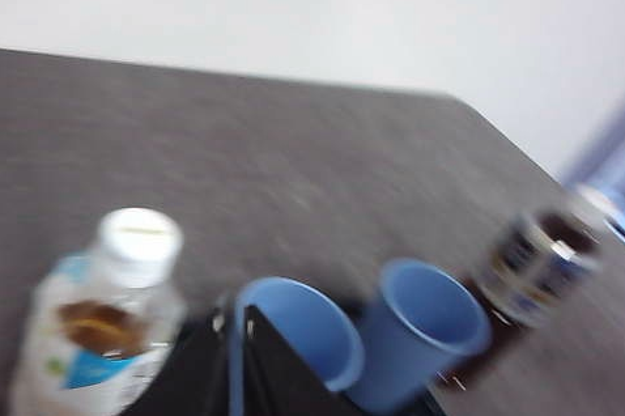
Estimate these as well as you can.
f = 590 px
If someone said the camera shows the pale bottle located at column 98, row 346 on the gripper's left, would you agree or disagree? agree
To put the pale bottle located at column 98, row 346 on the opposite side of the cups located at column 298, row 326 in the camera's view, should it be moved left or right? right
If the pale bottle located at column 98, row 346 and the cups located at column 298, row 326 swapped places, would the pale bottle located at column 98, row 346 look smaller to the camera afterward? yes
